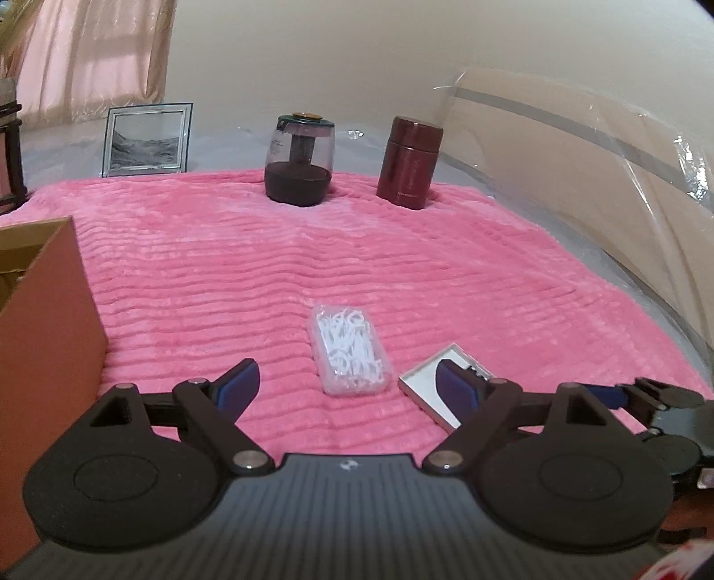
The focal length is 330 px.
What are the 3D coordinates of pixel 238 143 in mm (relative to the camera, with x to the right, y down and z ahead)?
(-337, -424, 909)

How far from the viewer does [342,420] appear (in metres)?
0.24

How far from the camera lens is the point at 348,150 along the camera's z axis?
1.02 meters

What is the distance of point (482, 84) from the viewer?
119.3 centimetres

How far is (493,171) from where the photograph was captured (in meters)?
1.16

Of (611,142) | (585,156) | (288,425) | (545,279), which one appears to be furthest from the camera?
(585,156)

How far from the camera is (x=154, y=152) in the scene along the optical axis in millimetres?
616

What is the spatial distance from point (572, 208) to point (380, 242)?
2.551 feet

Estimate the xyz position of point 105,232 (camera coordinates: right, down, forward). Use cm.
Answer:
(-34.1, -7.1, 37.2)

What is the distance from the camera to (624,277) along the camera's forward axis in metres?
0.68

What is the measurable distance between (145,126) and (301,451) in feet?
2.46

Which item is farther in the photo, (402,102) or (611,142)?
(402,102)

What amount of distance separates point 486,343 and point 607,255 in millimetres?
700

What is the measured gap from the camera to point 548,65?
0.89 m

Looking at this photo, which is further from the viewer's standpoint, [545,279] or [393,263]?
[545,279]

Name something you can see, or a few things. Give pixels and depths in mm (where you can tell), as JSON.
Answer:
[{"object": "pink blanket", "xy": [402, 268], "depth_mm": 445}, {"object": "cardboard box", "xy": [45, 312]}, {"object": "maroon flask", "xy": [411, 163], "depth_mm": 638}]

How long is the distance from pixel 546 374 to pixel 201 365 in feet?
1.17

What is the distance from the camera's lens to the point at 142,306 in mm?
290
